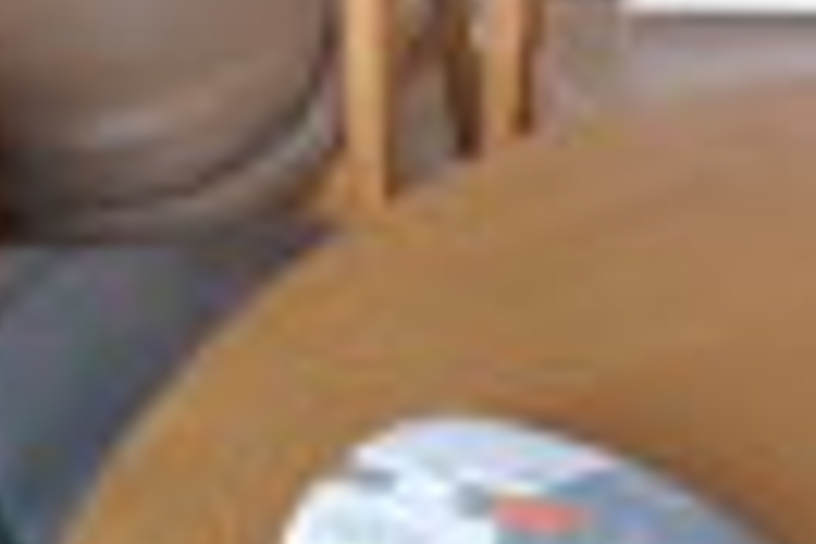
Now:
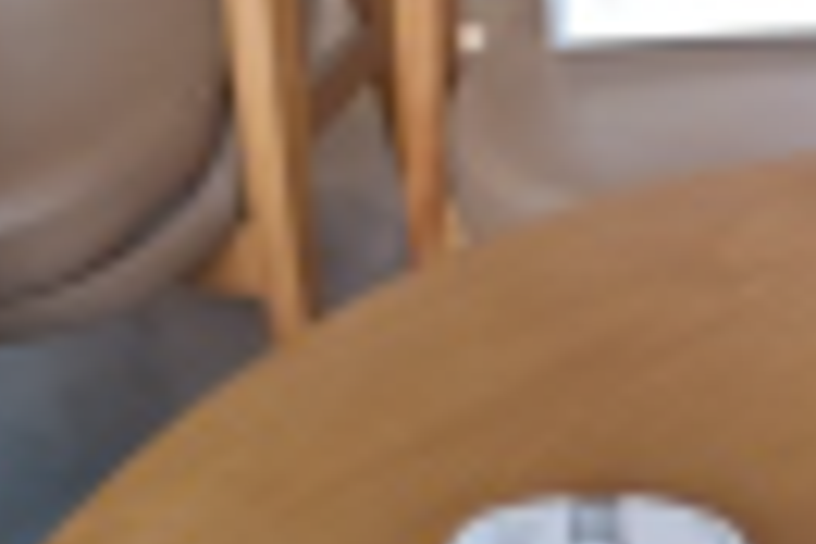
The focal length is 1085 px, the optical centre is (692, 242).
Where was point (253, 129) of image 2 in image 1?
[355, 71]
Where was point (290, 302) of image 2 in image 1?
[372, 216]
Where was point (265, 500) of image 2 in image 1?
[437, 266]
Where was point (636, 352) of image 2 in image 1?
[716, 188]
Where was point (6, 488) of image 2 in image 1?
[73, 413]
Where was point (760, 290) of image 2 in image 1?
[809, 156]
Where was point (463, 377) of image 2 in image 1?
[586, 197]
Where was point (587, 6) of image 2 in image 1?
out of view
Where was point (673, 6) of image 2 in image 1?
out of view
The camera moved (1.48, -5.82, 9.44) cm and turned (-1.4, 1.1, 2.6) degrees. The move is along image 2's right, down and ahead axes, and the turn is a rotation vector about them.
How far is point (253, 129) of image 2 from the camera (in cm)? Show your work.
Match in image 1: (355, 71)
Lens distortion: too large to triangulate
Depth ≈ 65.6 cm
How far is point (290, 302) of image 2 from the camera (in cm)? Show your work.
Match in image 1: (372, 216)
Lens distortion: too large to triangulate
Depth ≈ 70.9 cm
